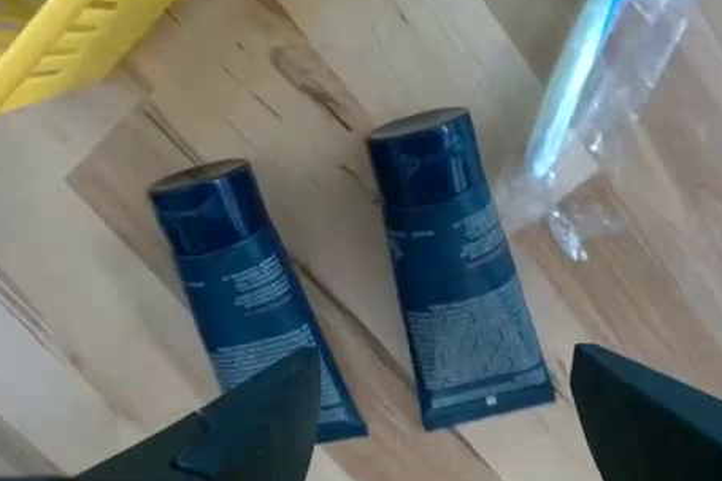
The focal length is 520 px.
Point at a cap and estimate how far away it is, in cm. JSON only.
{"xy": [422, 148], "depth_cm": 12.9}
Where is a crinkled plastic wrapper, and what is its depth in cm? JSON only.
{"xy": [627, 30], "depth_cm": 14.2}
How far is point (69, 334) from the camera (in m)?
0.182
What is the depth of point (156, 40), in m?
0.147
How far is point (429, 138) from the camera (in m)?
0.128
